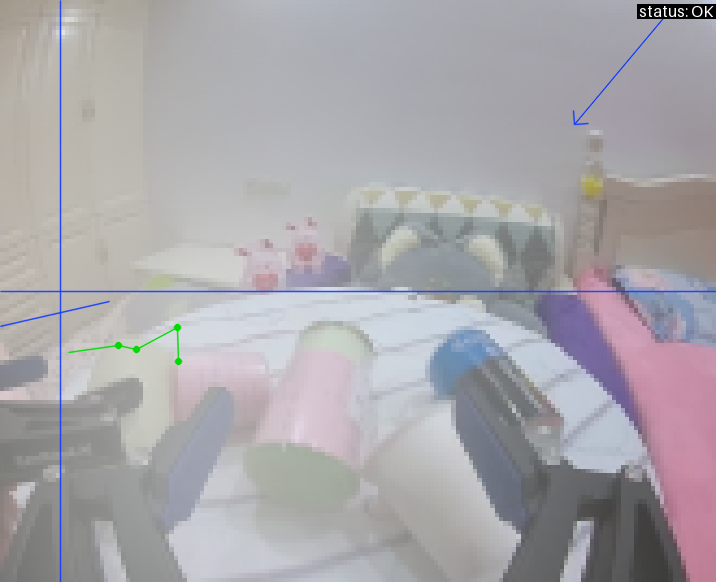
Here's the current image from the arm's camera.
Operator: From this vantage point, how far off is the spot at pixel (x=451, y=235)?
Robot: 96.8 cm
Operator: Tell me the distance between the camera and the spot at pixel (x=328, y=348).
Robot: 23.0 cm
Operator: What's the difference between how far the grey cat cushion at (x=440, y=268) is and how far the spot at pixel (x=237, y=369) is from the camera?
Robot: 65.3 cm
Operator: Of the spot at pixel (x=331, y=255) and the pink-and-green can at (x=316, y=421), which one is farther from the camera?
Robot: The spot at pixel (x=331, y=255)
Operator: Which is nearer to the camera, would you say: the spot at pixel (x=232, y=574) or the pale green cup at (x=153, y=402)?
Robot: The spot at pixel (x=232, y=574)
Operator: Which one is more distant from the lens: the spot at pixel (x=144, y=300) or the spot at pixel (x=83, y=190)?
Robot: The spot at pixel (x=83, y=190)
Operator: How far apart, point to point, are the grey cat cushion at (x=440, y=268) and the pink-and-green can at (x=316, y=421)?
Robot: 75.8 cm
